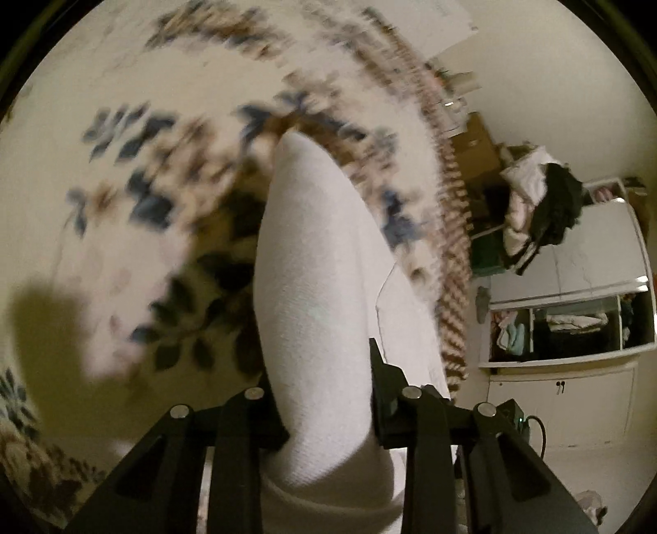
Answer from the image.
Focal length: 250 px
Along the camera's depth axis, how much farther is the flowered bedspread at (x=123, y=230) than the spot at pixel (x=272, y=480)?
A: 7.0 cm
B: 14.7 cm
A: 7.0 cm
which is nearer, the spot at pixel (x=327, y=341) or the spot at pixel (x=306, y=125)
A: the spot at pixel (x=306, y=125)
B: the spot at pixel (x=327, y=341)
B: the spot at pixel (x=327, y=341)
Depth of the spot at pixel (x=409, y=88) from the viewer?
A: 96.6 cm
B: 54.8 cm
B: 54.8 cm
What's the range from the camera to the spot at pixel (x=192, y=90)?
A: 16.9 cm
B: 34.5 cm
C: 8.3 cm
A: 16.9 cm
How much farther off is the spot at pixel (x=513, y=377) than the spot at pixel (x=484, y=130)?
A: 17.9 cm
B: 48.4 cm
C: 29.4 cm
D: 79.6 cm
D: 79.6 cm
